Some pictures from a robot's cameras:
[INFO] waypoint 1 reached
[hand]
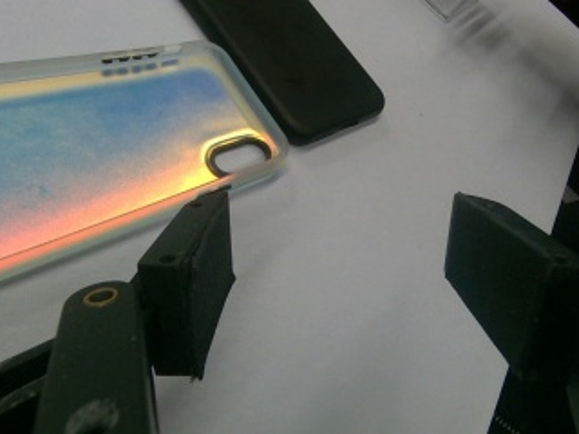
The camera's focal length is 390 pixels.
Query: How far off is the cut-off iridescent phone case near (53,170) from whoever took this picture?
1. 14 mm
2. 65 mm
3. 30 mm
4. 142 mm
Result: 4
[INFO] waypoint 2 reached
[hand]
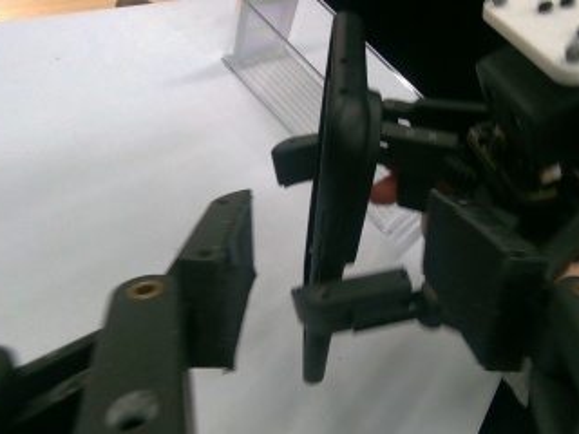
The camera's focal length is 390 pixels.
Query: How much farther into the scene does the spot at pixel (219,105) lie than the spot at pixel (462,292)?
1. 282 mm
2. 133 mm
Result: 1
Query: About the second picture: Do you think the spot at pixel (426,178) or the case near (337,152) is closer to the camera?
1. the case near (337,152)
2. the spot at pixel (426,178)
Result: 1
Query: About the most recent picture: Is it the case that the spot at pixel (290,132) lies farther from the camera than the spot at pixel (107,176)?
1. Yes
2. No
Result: 1
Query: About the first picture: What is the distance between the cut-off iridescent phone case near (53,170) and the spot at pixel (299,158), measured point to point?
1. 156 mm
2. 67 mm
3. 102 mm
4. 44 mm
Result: 3
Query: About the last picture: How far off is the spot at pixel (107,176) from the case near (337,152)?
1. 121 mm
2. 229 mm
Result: 2
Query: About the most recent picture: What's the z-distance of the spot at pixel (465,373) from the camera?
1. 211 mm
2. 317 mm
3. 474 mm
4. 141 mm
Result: 2
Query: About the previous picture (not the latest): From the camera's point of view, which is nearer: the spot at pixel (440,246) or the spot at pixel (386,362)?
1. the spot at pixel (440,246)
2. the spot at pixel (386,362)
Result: 2
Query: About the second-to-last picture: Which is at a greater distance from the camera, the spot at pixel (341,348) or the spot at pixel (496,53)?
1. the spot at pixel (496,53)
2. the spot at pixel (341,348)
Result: 1
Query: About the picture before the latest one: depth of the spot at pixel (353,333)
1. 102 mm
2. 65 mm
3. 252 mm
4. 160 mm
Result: 4
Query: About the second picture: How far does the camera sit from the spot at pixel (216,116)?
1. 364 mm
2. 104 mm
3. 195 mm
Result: 1
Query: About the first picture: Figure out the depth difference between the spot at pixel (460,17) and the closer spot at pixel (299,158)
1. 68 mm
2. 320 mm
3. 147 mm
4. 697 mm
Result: 3
